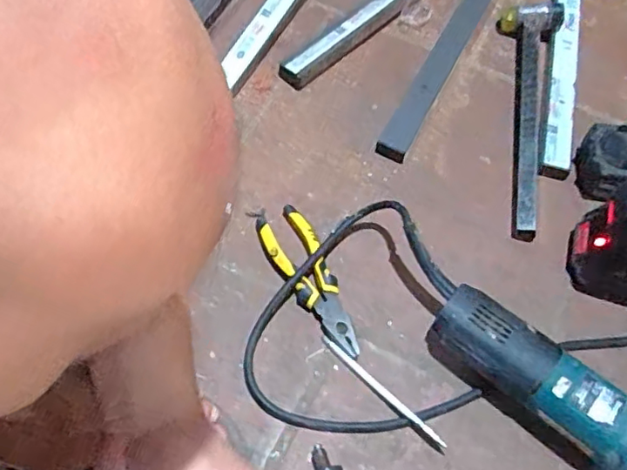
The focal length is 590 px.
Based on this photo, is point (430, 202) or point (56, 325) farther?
point (430, 202)

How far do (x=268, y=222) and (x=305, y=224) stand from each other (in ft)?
0.134

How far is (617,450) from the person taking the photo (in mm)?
492

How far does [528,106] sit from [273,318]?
405mm

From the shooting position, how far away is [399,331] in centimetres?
59.6

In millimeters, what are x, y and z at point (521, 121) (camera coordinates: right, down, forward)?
(250, -137, 707)

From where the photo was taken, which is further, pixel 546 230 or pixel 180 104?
pixel 546 230

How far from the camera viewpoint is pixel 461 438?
0.548 m

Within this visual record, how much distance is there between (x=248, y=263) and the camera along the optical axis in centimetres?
61.7

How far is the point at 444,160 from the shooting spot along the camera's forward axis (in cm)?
69.9

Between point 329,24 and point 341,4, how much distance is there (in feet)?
0.161

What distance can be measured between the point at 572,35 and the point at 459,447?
570 millimetres

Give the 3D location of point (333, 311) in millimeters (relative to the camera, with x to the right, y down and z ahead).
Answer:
(20, 76, 588)

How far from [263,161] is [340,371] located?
0.256 meters

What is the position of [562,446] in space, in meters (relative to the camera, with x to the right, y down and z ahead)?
(0.230, 0.195, 0.544)

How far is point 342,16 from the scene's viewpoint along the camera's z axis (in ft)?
2.576

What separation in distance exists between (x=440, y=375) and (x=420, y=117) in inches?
12.27

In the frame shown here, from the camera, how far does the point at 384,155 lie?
69.1 cm

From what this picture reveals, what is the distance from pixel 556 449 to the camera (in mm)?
545

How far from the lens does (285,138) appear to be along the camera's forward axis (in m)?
0.694

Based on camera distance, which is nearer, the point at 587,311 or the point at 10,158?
the point at 10,158

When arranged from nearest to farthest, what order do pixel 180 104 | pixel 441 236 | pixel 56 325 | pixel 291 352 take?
pixel 180 104, pixel 56 325, pixel 291 352, pixel 441 236

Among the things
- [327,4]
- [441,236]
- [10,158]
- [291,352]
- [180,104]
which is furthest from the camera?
[327,4]
